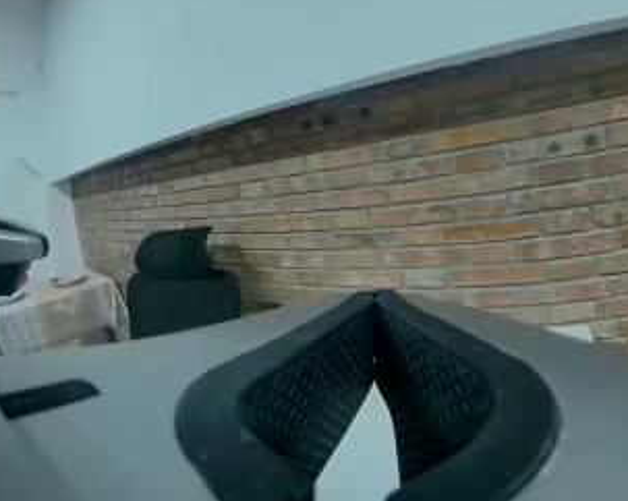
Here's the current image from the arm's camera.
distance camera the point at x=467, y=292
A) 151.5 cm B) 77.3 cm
B
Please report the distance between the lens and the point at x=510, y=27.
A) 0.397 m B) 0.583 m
A
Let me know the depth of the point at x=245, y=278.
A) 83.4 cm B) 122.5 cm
B
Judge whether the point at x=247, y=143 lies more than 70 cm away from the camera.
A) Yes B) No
A
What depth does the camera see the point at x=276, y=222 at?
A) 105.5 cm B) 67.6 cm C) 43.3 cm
A
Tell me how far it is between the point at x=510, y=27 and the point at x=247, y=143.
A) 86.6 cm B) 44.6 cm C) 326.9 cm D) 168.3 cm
A
